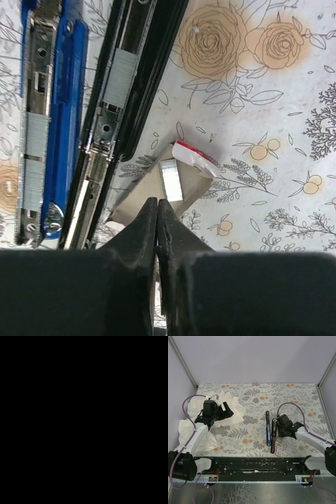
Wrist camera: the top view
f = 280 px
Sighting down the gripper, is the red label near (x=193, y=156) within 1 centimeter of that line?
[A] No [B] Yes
A
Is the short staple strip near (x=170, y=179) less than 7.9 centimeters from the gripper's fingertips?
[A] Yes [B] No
A
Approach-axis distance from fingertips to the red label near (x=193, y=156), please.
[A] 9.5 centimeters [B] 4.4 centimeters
B
